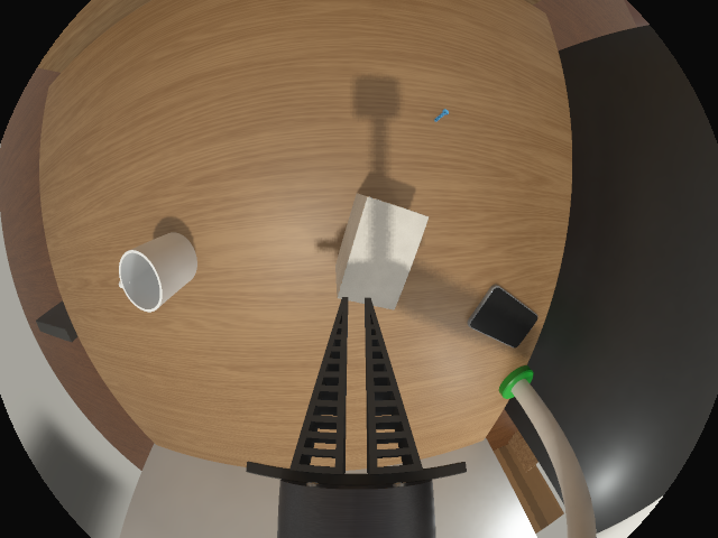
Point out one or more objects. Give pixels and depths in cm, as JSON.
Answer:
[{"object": "phone", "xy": [503, 317], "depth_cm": 32.9}, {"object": "block", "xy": [377, 251], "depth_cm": 18.8}, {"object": "mug", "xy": [167, 266], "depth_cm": 19.2}]

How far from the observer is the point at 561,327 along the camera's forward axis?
0.437 metres

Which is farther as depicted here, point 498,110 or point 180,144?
point 498,110

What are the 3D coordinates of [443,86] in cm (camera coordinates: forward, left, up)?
(21.2, -10.2, 21.9)

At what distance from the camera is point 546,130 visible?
0.236 m

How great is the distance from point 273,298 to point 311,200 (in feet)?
0.429

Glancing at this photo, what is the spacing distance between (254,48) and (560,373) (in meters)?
0.878

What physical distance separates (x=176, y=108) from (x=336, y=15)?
22.5cm

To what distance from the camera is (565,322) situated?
423mm

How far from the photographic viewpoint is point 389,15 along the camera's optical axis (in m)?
0.169

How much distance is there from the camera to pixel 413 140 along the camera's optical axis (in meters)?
0.235

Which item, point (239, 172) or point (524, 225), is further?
point (524, 225)

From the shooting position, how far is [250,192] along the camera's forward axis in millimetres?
235

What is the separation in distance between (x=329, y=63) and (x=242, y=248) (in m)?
0.239

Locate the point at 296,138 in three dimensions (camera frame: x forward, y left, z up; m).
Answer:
(0.221, 0.067, 0.140)

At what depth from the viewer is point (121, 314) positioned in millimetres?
262

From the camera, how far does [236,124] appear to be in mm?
205

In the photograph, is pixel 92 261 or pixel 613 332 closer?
pixel 92 261
